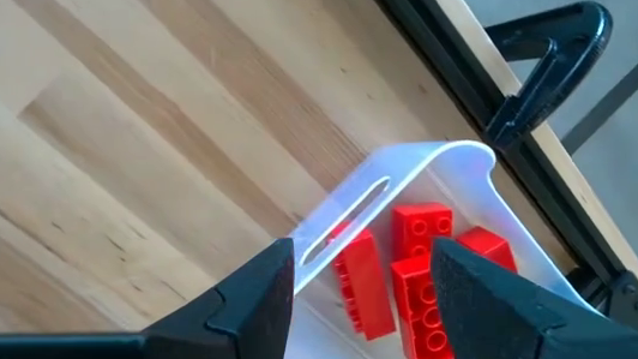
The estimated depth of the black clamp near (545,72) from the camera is 22.5 cm.
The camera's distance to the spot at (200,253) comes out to 23.7 cm.
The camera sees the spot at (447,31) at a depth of 21.9 cm.
